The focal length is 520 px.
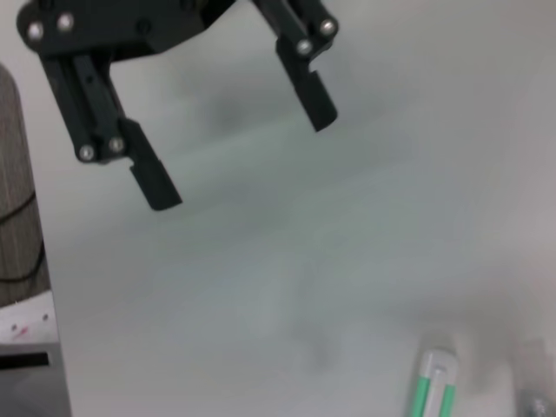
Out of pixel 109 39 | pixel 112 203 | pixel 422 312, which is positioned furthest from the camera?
pixel 112 203

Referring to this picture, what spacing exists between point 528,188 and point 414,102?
0.067m

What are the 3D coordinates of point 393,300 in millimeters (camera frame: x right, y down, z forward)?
(51, 42, 243)

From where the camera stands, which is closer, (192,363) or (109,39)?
(109,39)

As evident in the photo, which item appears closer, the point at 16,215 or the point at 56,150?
the point at 56,150

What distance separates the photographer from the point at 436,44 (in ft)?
0.873

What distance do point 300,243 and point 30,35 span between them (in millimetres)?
150

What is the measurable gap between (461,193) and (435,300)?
0.051 meters

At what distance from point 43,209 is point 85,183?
28mm

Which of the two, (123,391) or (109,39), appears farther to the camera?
(123,391)

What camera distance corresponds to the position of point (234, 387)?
0.251 m

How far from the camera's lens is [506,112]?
0.824ft

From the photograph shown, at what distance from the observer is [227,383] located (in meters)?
0.252

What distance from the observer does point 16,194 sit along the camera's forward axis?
125.5 centimetres

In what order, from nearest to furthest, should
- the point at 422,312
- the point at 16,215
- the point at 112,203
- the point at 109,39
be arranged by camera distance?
the point at 109,39
the point at 422,312
the point at 112,203
the point at 16,215

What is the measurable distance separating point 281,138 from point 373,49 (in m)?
0.066

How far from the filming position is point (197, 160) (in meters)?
0.282

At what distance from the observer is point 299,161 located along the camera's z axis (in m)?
0.269

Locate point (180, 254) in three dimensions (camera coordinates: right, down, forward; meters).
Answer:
(-0.054, 0.023, 0.272)

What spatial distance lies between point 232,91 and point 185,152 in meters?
0.042

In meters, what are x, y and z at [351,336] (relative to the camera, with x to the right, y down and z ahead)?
(0.031, 0.059, 0.244)

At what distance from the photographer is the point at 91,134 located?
160 mm

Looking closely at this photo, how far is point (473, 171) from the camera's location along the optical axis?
0.248 m
